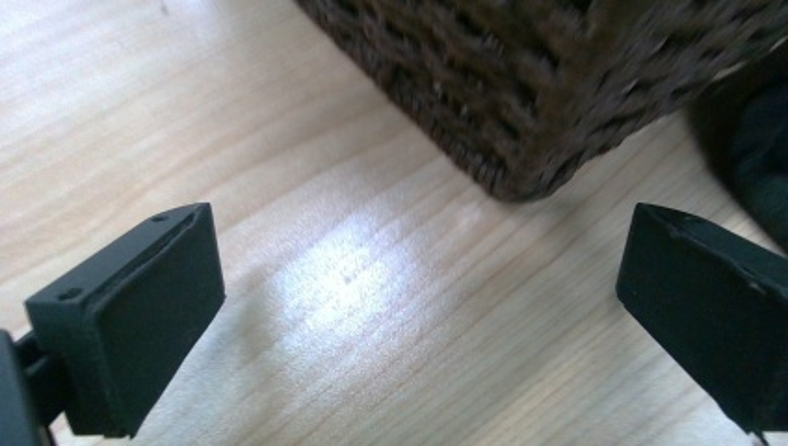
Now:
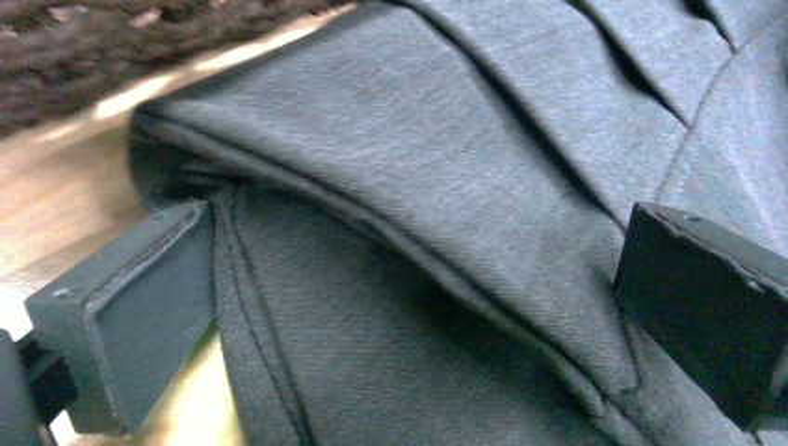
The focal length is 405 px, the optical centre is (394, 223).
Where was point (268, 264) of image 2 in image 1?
out of view
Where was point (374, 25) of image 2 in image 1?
out of view
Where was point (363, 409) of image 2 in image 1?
out of view
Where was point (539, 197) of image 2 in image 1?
out of view
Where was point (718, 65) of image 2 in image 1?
out of view
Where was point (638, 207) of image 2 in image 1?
moved
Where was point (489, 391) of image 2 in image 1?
out of view
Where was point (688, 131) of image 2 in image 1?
out of view
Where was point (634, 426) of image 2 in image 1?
out of view
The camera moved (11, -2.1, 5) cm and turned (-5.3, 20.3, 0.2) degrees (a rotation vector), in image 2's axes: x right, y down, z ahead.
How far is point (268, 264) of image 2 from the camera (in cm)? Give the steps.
Match in image 1: out of view, so can't triangulate
Estimated depth: about 8.8 cm
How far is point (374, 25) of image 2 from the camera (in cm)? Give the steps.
Match in image 1: out of view, so can't triangulate
Estimated depth: about 11.0 cm
